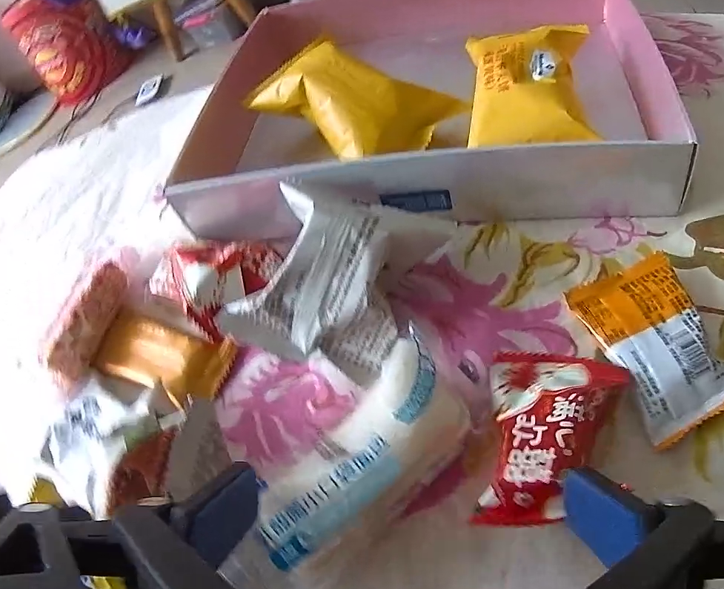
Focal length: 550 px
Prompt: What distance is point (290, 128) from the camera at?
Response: Approx. 34.1 centimeters.

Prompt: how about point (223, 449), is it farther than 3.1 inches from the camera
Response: Yes.

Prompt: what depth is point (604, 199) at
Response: Approx. 22.9 centimeters.

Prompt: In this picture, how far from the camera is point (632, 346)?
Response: Approx. 18.9 centimeters.

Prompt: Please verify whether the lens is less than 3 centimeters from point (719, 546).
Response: No.

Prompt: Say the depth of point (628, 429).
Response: Approx. 18.0 centimeters.

